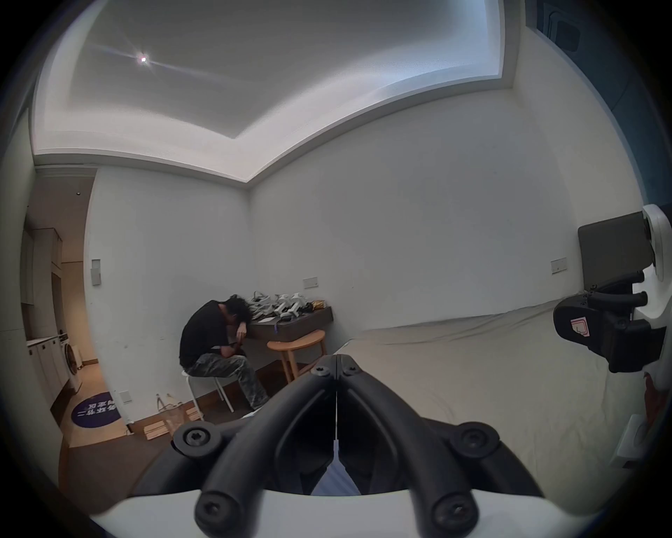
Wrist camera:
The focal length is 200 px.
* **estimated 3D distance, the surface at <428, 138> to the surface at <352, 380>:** 1828 mm
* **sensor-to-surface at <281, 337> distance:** 1353 mm
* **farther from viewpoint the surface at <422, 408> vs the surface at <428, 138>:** the surface at <428, 138>
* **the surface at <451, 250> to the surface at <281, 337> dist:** 1396 mm
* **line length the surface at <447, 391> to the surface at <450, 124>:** 1851 mm
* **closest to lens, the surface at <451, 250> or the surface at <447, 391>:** the surface at <447, 391>
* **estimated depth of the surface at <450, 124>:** 1182 mm
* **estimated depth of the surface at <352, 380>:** 81 mm
